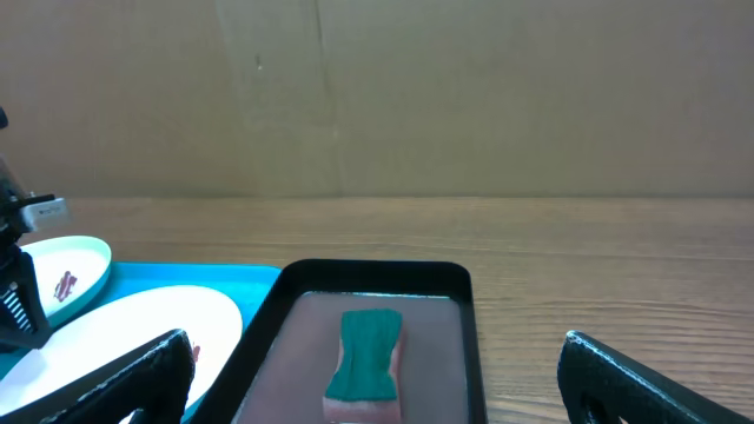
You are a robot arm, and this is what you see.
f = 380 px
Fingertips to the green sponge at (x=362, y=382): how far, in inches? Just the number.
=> 7.9
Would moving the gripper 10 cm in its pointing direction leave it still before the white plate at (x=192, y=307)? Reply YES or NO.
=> YES
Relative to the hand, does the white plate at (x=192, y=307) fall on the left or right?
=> left
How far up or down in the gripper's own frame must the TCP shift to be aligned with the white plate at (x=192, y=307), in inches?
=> 6.9 down
